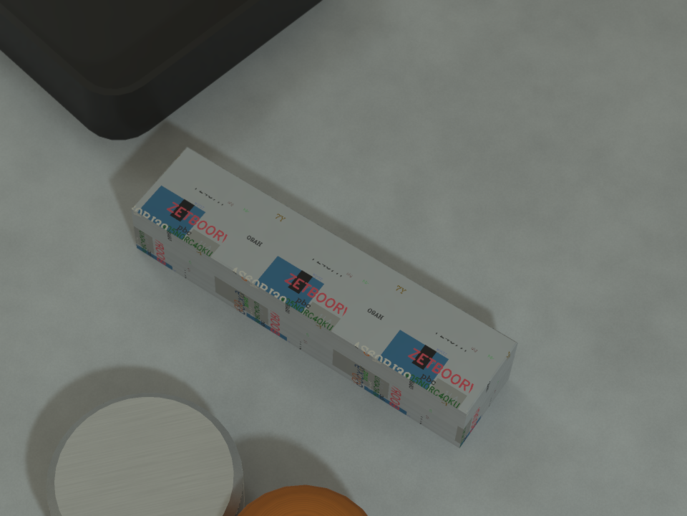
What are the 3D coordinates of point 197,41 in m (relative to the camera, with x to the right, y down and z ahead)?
(-0.074, -0.109, 0.834)

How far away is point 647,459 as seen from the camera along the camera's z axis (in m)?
0.764

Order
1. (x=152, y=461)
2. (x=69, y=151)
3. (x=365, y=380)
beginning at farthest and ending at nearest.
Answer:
(x=69, y=151) > (x=365, y=380) > (x=152, y=461)

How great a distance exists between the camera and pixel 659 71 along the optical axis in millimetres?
881

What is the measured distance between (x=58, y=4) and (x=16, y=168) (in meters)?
0.105

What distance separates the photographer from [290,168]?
84.2cm

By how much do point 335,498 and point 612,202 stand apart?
0.790ft

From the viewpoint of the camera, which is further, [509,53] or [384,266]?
[509,53]

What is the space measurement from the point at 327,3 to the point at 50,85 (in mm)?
157

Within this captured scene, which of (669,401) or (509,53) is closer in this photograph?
(669,401)

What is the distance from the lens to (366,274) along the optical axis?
76.7 cm

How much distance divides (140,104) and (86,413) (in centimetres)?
17.5

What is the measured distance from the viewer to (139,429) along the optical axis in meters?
0.725

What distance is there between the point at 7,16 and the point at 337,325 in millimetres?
242

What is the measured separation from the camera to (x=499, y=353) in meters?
0.748

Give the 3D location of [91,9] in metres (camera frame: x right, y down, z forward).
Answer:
(-0.135, -0.133, 0.887)

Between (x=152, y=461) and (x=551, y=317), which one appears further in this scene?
(x=551, y=317)

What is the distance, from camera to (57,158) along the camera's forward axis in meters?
0.841

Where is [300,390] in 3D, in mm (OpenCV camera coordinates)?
(-20, 62, 777)

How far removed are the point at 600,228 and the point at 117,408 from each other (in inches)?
10.28

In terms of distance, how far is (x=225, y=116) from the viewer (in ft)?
2.813

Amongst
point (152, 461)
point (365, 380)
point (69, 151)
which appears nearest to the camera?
point (152, 461)

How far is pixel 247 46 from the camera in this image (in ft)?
2.859
